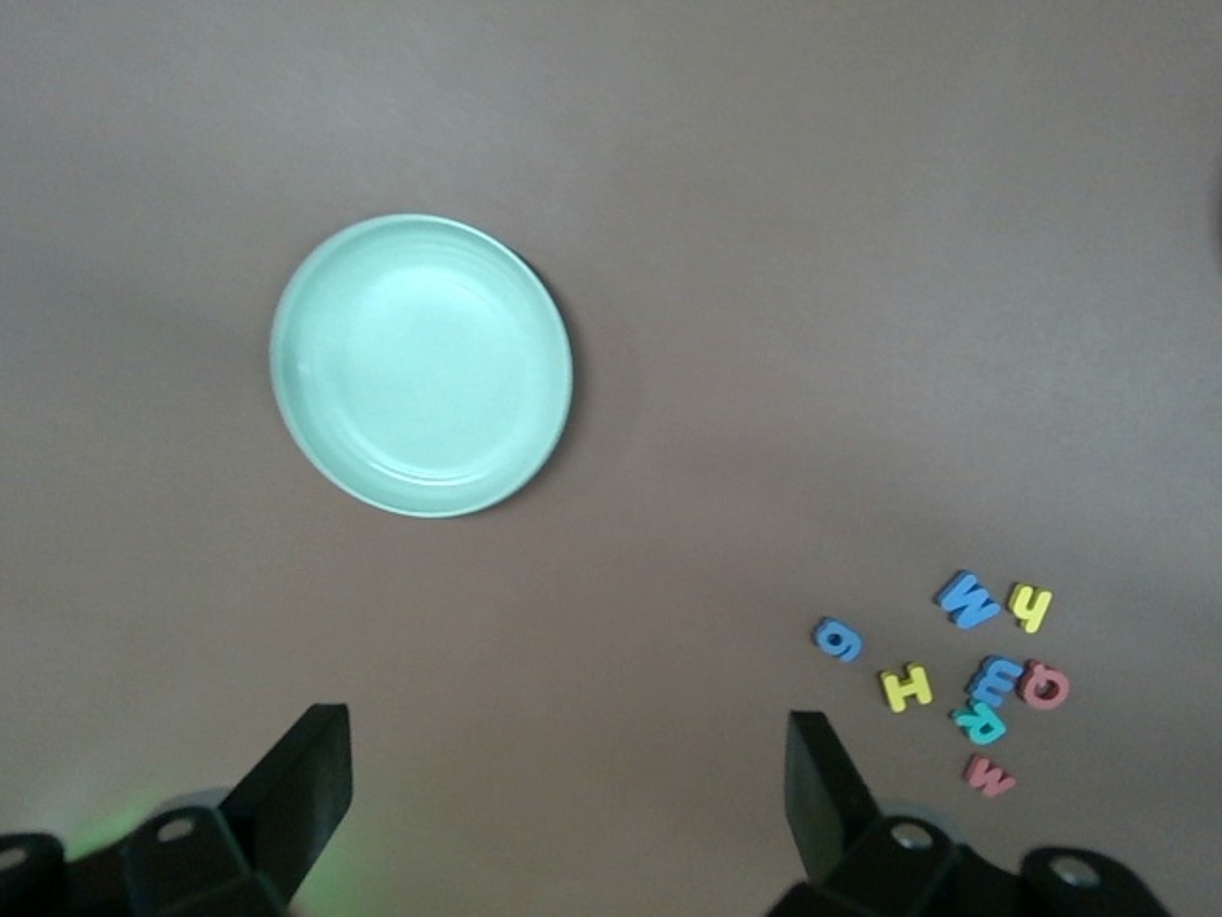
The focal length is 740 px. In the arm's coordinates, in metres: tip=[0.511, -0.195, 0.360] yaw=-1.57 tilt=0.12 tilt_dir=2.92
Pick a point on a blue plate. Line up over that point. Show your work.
Blue plate: at (422, 362)
Spot straight below the gripper: (616, 447)
Gap right in the image ≈ -0.132 m
Gap up in the image ≈ 0.061 m
Image right, in the arm's axes = (cos(yaw), sin(yaw)) = (cos(-1.57), sin(-1.57)) = (0.001, -1.000)
Image up, in the arm's axes = (-sin(yaw), cos(yaw)) = (1.000, 0.001)
Move = gap right * image right + gap up * image up = -0.132 * (0.001, -1.000) + 0.061 * (1.000, 0.001) = (0.061, 0.132) m
New position = tip + move = (0.511, -0.195) + (0.061, 0.132) = (0.572, -0.063) m
Distance to move = sqrt(0.061^2 + 0.132^2) = 0.145 m
Lined up before the move (within 0.02 m)? 0.145 >= 0.02, so no
